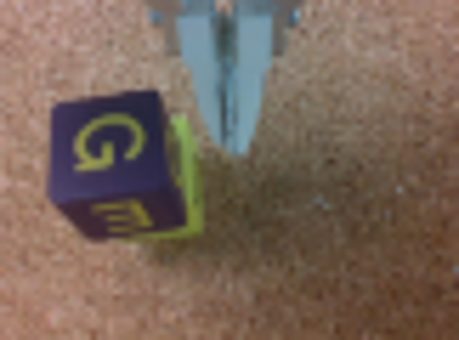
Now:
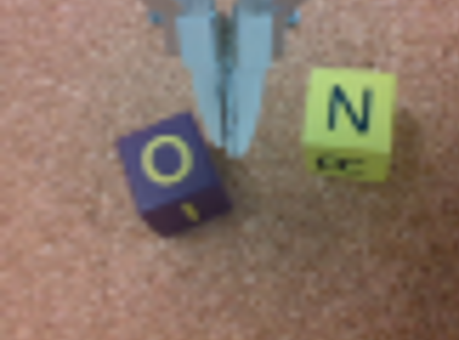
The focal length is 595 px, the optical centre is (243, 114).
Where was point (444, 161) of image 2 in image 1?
[261, 199]
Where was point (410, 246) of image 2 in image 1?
[236, 299]
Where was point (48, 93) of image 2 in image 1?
out of view
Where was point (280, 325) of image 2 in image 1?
out of view
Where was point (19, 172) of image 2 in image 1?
out of view
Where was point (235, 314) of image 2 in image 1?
out of view
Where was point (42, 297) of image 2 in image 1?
out of view
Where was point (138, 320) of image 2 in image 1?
out of view
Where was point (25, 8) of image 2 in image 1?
out of view
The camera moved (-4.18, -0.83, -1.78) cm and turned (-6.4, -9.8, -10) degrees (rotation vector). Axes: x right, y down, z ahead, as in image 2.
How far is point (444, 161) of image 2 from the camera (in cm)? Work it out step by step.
Same point in image 1: (261, 199)
Lens distortion: small
Without the rotation = (261, 199) rotated by (6.4, 9.8, 10) degrees = (354, 144)
Parallax in x = 354 − 444 = -90 px
Pixels from centre = 354 − 243 = 111 px
Depth = (focal length × move right − pixels from centre × move ahead) ÷ parallax = (595 × (-4.18) − 111 × (-1.78)) ÷ (-90) = (-2487.1 − (-197.58)) ÷ (-90) = -2289.52 ÷ (-90) = 25.4 cm
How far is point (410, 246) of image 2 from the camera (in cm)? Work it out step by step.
Same point in image 1: (236, 299)
Lens distortion: small
Without the rotation = (236, 299) rotated by (6.4, 9.8, 10) degrees = (311, 235)
Parallax in x = 311 − 410 = -99 px
Pixels from centre = 311 − 243 = 68 px
Depth = (focal length × move right − pixels from centre × move ahead) ÷ parallax = (595 × (-4.18) − 68 × (-1.78)) ÷ (-99) = (-2487.1 − (-121.04)) ÷ (-99) = -2366.06 ÷ (-99) = 23.9 cm
